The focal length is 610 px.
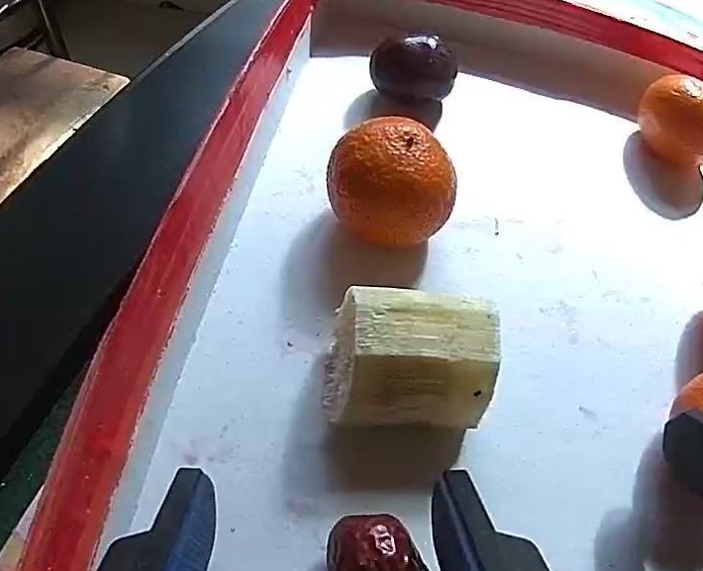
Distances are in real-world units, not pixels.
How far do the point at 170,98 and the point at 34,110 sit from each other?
0.548 meters

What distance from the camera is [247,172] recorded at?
184 mm

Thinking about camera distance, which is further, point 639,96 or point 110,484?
point 639,96

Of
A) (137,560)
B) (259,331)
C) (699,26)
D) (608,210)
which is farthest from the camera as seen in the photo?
(699,26)

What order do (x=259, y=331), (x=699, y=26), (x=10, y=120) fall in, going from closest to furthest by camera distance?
(x=259, y=331), (x=699, y=26), (x=10, y=120)

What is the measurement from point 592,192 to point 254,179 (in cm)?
11.4

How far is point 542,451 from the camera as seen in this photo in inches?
5.77

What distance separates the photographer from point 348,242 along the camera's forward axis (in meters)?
0.179

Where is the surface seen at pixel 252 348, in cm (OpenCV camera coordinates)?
(-2.6, 1.7, 15.9)

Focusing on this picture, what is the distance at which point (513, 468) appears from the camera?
14.4cm

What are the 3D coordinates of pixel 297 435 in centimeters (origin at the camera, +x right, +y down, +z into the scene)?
(-1.3, 3.7, 14.6)

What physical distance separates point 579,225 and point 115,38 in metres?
1.694

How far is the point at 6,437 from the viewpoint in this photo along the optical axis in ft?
0.472

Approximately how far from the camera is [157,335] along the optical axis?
14.2 cm

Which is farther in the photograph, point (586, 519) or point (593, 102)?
point (593, 102)

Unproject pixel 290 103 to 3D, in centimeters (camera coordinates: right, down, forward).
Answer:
(-2.1, -6.6, 21.3)

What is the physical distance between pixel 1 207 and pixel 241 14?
140mm

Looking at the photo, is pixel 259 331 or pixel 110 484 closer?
pixel 110 484

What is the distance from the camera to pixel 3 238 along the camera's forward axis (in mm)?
184

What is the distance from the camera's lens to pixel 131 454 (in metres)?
0.135

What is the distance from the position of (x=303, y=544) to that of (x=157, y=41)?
5.465ft

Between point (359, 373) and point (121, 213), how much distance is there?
0.350ft

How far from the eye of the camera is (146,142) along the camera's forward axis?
0.688 feet
